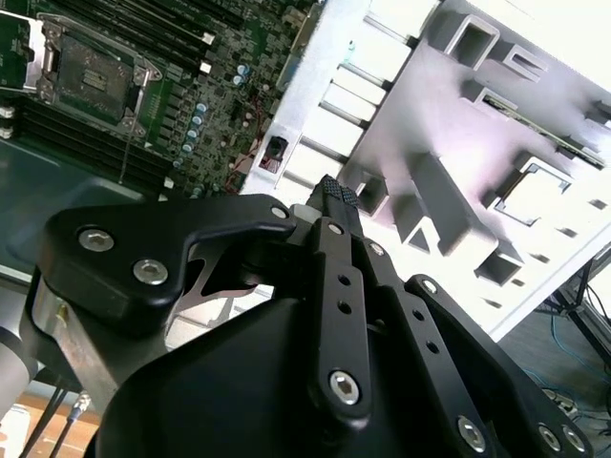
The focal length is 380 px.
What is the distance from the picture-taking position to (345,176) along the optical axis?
380mm

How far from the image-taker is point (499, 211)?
1.241 feet

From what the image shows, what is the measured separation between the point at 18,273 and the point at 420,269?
0.38 m

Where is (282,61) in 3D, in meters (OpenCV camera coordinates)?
(-0.018, -0.137, 0.311)

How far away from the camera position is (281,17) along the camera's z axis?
11.61 inches

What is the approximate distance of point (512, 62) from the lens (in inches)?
11.61

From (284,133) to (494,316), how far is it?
417mm

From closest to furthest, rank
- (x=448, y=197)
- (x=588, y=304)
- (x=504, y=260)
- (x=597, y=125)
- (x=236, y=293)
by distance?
(x=236, y=293) → (x=448, y=197) → (x=597, y=125) → (x=504, y=260) → (x=588, y=304)

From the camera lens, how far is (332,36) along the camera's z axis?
16.6 centimetres

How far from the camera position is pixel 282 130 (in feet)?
0.62

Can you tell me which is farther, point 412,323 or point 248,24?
point 248,24

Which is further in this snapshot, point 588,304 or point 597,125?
point 588,304

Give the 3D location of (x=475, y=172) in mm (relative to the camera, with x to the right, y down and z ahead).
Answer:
(169, -54, 371)

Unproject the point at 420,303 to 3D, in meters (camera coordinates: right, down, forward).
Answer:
(0.031, 0.020, 0.100)

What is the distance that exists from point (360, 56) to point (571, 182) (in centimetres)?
23.5

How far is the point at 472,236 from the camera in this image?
0.25 m

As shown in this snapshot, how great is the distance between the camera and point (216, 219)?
0.10m

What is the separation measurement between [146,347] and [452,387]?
5.9 centimetres

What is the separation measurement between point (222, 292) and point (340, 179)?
290 mm

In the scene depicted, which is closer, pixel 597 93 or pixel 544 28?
pixel 544 28

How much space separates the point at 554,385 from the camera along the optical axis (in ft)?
5.79

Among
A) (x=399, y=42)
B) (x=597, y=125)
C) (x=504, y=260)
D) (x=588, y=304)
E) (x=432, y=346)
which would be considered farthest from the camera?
(x=588, y=304)

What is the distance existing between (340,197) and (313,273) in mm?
65
